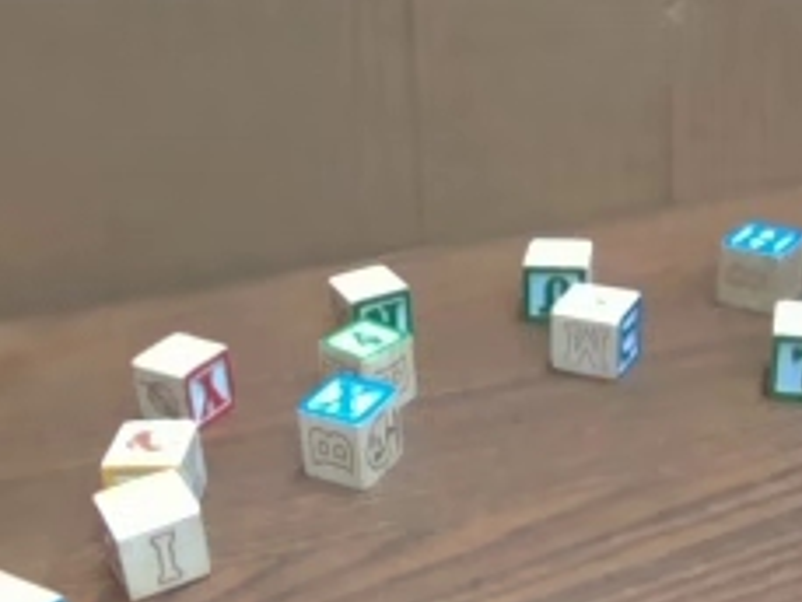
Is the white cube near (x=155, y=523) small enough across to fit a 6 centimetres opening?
yes

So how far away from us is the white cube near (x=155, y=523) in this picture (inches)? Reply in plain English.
Seen from the camera, the white cube near (x=155, y=523) lies at a depth of 15.1 inches.

